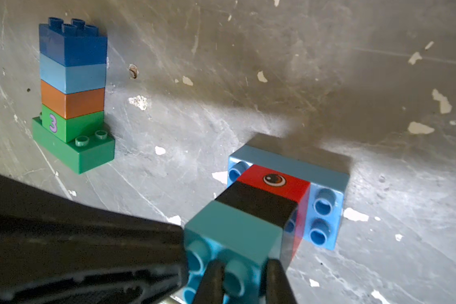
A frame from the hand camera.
Distance from the end of the fingers to the teal brick located at (233,232), please. [millimetres]
Around 15 mm
relative position of the red brick located at (270,181) wrt fingertips in gripper coords
[millimetres]
Right: 13 mm / up: 9 mm / forward: 36 mm
How much more must the gripper move forward for its fingers to be level with the long light-blue brick located at (325,206) in millimetres?
Around 33 mm
where's the black brick located at (258,206) from the tool tip, lateral vertical and depth
[millimetres]
Right: 7 mm / up: 12 mm / forward: 18 mm
What side-to-side motion aligns the claw with the long light-blue brick located at (325,206) in millimetres?
Right: 39 mm
